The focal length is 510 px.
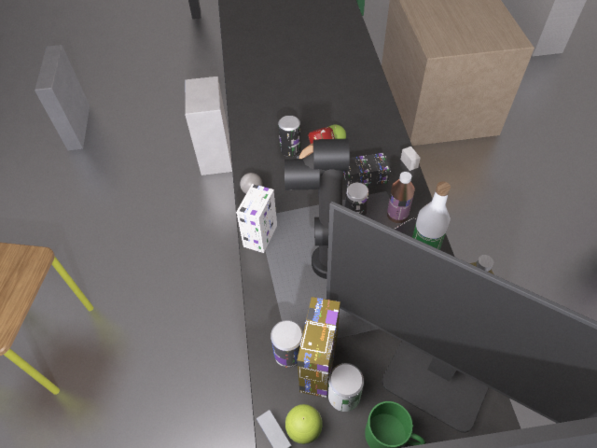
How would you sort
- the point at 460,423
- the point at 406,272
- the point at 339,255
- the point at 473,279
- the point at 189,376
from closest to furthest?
1. the point at 473,279
2. the point at 406,272
3. the point at 339,255
4. the point at 460,423
5. the point at 189,376

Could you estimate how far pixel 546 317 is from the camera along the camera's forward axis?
80.5cm

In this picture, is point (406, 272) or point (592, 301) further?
point (592, 301)

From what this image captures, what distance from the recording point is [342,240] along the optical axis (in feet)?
3.178

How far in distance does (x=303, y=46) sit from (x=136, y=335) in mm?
1412

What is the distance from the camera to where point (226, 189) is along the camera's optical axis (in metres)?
2.718

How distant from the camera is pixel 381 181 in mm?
1535

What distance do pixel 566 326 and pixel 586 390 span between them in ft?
0.600

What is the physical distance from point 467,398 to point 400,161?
0.744 metres

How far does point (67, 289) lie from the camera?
7.795ft

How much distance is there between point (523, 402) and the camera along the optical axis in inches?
40.82

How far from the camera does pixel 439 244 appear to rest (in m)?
1.275

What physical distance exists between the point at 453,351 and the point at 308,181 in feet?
1.555

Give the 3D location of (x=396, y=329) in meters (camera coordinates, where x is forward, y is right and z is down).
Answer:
(1.111, 0.215, 0.232)

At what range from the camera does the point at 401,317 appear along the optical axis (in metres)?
1.061

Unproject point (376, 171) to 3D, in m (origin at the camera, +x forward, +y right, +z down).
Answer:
(1.494, 0.229, -0.155)

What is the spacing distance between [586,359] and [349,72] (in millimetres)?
1336

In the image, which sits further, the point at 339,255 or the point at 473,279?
the point at 339,255

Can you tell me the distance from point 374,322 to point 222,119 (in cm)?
164.6

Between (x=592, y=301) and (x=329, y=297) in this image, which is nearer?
(x=329, y=297)

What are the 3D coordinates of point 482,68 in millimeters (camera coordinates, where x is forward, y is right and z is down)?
(2494, 905, -763)

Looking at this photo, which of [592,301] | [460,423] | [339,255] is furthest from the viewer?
[592,301]

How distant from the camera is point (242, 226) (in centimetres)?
133.8
